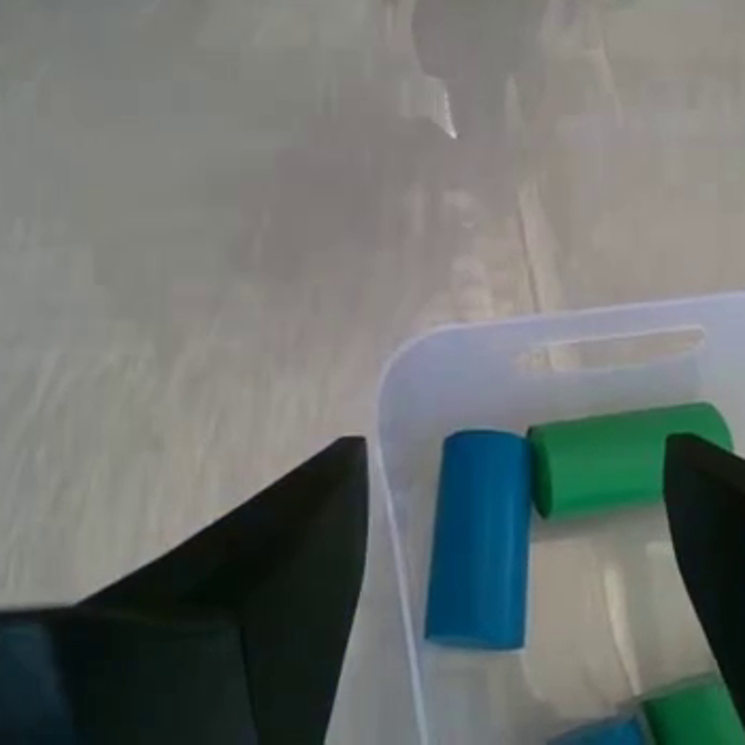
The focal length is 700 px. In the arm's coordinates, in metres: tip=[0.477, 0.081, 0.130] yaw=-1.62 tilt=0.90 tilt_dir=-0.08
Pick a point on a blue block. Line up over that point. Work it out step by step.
Blue block: pixel (479, 550)
Where the gripper would land: (468, 606)
Gap right in the picture ≈ 0.003 m
Gap up in the picture ≈ 0.014 m
Picture right, in the arm's axes = (cos(yaw), sin(yaw)) = (cos(-1.62), sin(-1.62)) = (-0.049, -0.999)
Picture up, in the arm's axes = (-sin(yaw), cos(yaw)) = (0.999, -0.049)
Move = gap right × picture right + gap up × picture up = 0.003 × (-0.049, -0.999) + 0.014 × (0.999, -0.049) = (0.014, -0.004) m
Target = tip + move = (0.477, 0.081) + (0.014, -0.004) = (0.491, 0.077) m
Distance to move = √(0.014² + (-0.004)²) = 0.015 m
Already lined up (within 0.02 m)? 0.015 < 0.02, so yes
